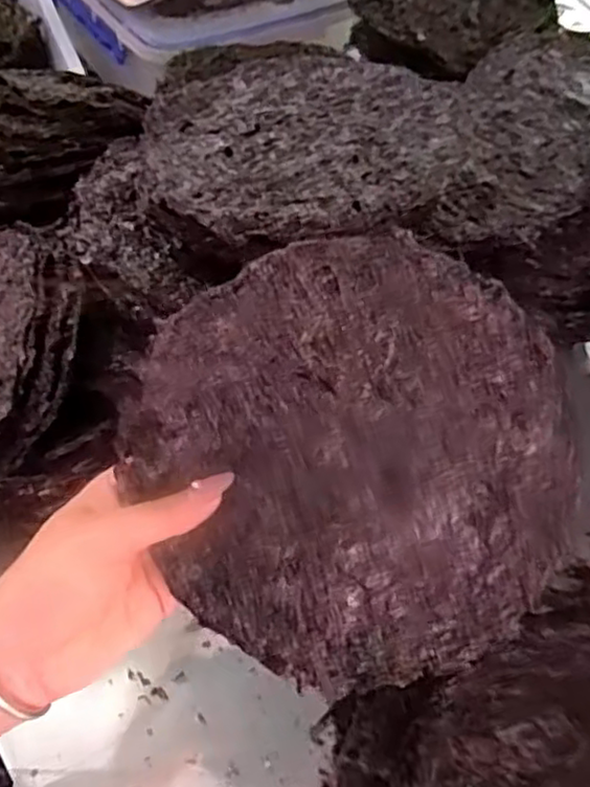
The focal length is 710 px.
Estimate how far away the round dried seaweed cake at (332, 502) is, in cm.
32.0
